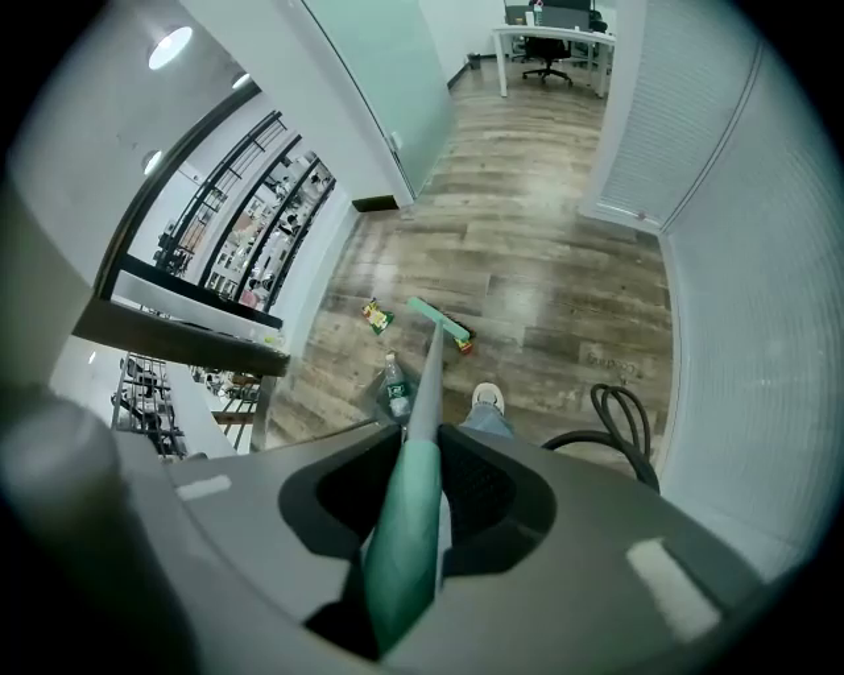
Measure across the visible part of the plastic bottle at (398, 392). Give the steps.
Physical size ≈ 25.0 cm
Edges: (392, 353), (402, 416)
Size in pixels = √((402 − 392)² + (416 − 353)²) = 64 px
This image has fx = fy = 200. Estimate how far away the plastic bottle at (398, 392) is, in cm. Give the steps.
Depth = focal length × physical size / size in pixels = 200 × 25.0 / 64 = 78.1 cm
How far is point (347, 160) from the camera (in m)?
0.803
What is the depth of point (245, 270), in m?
0.753
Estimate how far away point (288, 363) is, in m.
1.029
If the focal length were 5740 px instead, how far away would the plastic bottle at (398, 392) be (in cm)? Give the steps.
Depth = focal length × physical size / size in pixels = 5740 × 25.0 / 64 = 2242.2 cm
